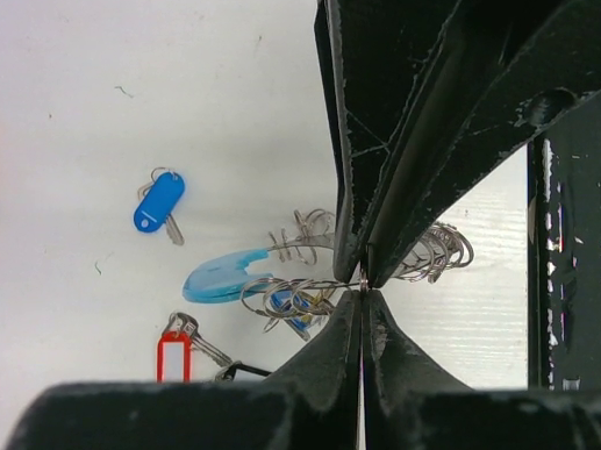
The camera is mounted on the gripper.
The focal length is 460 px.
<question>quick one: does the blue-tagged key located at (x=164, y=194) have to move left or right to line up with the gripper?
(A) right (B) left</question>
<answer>(A)</answer>
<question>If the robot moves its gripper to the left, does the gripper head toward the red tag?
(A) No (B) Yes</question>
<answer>(B)</answer>
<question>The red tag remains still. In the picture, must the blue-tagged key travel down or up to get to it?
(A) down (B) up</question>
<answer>(A)</answer>
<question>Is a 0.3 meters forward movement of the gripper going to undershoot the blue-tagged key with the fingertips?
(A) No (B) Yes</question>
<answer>(A)</answer>
